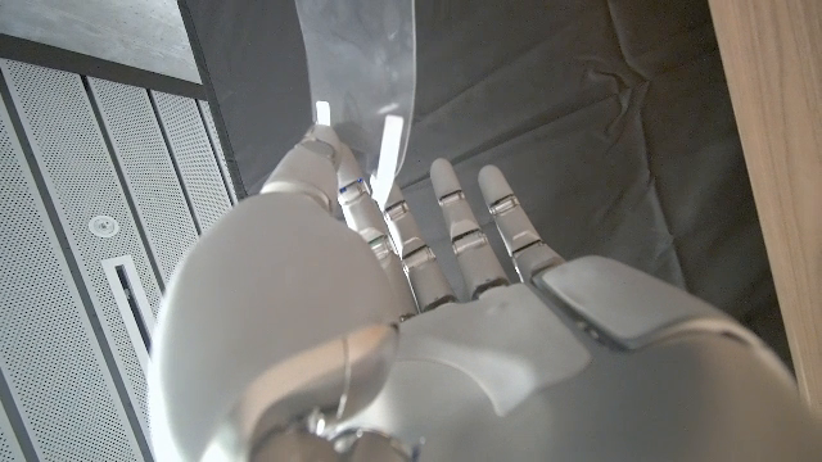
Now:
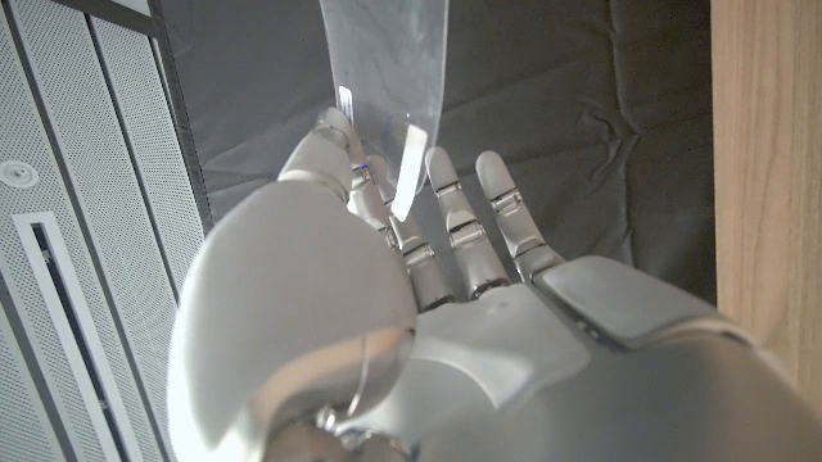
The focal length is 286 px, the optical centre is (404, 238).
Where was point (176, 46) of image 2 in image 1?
[220, 94]
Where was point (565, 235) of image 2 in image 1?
[588, 196]
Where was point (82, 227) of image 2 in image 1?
[153, 265]
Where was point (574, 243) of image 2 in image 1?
[598, 201]
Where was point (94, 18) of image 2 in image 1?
[153, 91]
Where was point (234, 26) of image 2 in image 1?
[265, 65]
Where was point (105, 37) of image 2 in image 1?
[162, 104]
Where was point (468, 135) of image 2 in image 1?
[476, 115]
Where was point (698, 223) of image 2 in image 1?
[729, 157]
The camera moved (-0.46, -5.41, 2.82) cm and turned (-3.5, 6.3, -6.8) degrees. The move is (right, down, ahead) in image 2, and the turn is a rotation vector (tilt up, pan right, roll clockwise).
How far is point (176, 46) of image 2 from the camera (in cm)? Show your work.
Same point in image 1: (220, 94)
Lens distortion: small, but non-square pixels can throw off triangulation
Depth: about 59.2 cm
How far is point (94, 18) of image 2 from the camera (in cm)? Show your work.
Same point in image 1: (153, 91)
Lens distortion: small, but non-square pixels can throw off triangulation
Depth: about 103.0 cm
